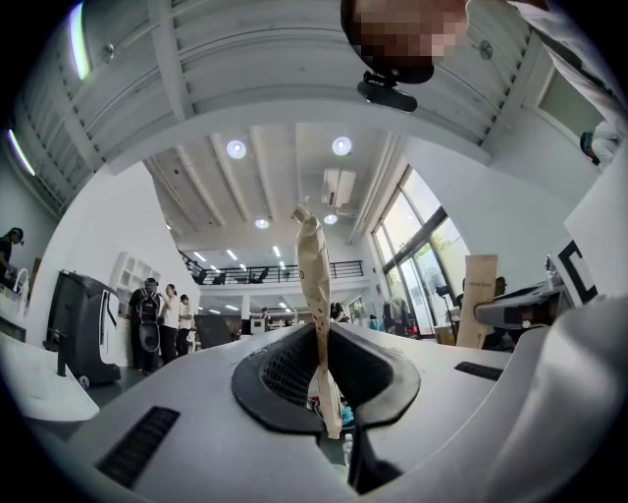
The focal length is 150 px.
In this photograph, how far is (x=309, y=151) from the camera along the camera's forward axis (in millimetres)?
4256

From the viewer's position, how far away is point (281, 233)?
6855 mm

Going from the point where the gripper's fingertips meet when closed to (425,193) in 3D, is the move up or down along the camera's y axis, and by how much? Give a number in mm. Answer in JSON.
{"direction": "up", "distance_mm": 1451}

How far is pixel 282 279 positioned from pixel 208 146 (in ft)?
18.761

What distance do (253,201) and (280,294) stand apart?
160.87 inches

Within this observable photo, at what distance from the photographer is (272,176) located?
16.507ft

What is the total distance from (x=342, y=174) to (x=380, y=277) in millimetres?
3714

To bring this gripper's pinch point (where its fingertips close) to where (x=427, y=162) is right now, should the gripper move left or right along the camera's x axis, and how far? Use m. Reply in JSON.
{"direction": "right", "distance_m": 2.289}

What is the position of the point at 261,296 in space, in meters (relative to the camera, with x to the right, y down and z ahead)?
(-2.296, 1.847, 5.664)

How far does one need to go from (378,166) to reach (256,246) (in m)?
5.736

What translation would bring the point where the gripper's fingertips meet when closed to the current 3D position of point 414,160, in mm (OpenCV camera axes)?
(2238, -2157, 2685)

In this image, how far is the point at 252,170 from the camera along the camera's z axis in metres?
4.776

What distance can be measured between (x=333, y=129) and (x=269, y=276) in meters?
5.986

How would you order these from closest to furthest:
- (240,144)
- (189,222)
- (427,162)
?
(427,162) → (240,144) → (189,222)

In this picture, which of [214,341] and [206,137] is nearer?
[214,341]

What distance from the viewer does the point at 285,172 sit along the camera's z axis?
496.6 cm

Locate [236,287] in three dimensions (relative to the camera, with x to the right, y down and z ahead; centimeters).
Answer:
(-336.0, 152.0, 561.1)

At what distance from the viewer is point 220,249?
6291 millimetres

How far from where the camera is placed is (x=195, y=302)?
355.4 cm

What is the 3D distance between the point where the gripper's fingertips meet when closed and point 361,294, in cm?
695.9

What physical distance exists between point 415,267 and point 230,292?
6.688 metres

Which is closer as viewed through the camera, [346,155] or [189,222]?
[346,155]

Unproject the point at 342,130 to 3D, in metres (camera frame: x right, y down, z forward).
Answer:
(0.727, -3.552, 3.641)

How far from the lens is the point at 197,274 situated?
19.462 ft

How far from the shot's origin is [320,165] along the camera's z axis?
4.703 meters

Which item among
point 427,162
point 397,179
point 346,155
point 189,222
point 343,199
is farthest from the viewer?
point 189,222

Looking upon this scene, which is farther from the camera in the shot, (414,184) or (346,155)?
(346,155)
